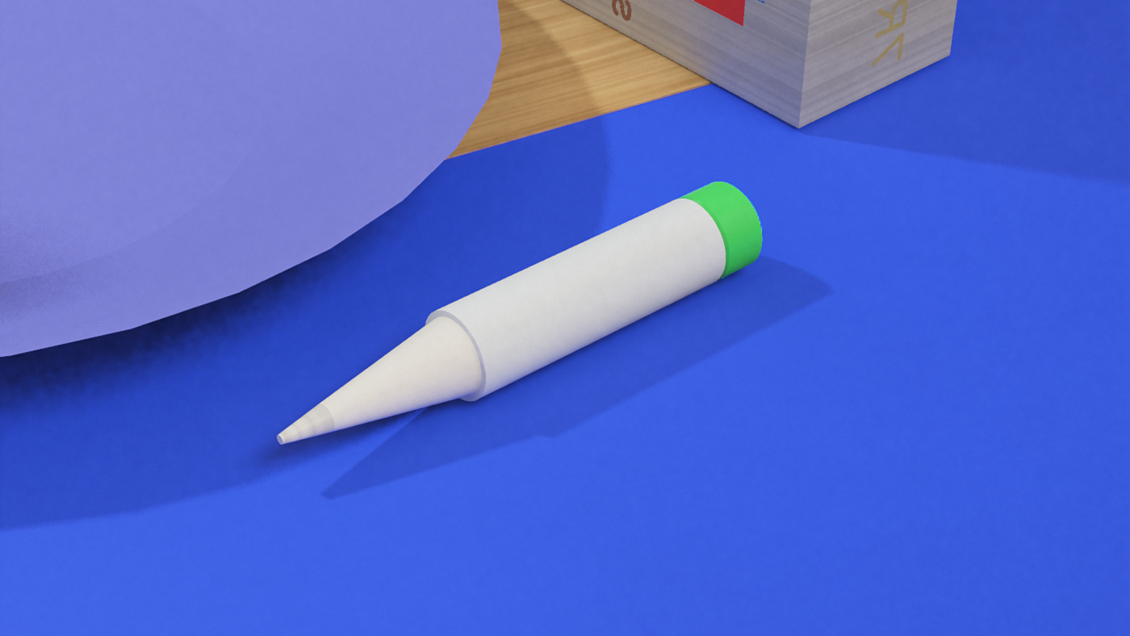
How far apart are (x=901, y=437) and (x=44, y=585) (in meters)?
0.150

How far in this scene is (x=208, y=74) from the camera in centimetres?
50.9

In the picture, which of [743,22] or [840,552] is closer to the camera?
[840,552]

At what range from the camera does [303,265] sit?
0.459m

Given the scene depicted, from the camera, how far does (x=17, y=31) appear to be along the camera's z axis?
0.522 m

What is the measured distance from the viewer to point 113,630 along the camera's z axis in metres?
0.374

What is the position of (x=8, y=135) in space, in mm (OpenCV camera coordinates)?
(-115, -37, 486)

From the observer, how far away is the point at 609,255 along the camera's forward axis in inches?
17.06

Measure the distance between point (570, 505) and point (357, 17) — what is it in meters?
0.155

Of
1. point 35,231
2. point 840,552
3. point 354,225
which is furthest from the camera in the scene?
point 35,231

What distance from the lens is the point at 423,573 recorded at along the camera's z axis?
0.387 meters

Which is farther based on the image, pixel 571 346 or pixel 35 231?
pixel 35 231

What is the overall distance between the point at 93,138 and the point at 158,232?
0.039 m

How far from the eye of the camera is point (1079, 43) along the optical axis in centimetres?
54.0

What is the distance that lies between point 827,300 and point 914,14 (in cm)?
9.1

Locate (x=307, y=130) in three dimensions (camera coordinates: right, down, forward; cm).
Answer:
(-5.3, -3.8, 48.3)

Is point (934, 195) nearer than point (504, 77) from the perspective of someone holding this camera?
Yes

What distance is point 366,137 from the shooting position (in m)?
0.470

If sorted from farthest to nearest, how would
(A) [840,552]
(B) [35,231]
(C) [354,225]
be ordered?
1. (B) [35,231]
2. (C) [354,225]
3. (A) [840,552]

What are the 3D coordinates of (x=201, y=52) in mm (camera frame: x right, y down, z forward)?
(-80, -58, 516)

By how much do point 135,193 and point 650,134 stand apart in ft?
0.360

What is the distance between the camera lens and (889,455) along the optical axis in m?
0.415

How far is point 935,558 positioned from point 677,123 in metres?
0.144
